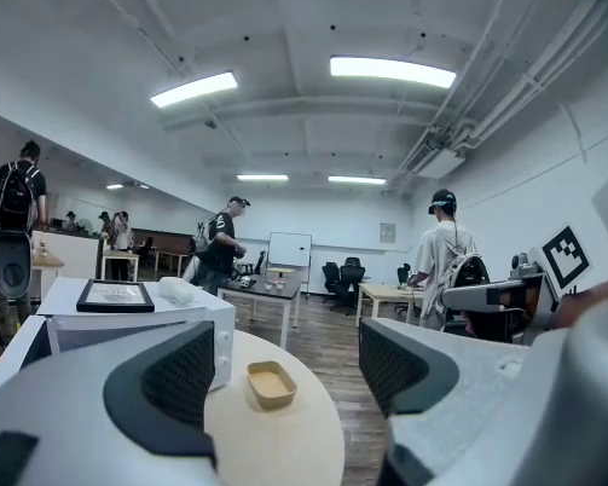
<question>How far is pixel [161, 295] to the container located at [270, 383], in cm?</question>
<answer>42.2cm</answer>
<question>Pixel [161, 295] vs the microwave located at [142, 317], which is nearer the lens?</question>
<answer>the microwave located at [142, 317]</answer>
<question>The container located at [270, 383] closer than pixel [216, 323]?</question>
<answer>no</answer>
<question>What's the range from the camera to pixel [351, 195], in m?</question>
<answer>5.401m</answer>
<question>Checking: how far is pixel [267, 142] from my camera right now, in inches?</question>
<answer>146.4in</answer>
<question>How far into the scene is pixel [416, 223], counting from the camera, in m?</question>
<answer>4.838m</answer>
